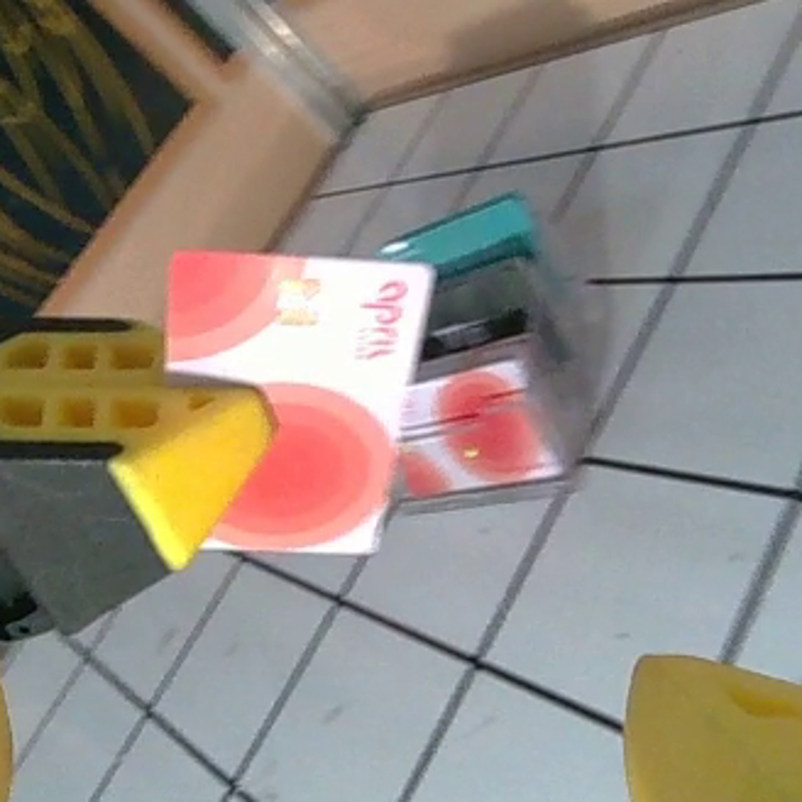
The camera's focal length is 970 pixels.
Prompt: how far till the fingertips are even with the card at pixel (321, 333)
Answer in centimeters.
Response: Still 11.5 cm.

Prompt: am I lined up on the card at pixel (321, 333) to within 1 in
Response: Yes

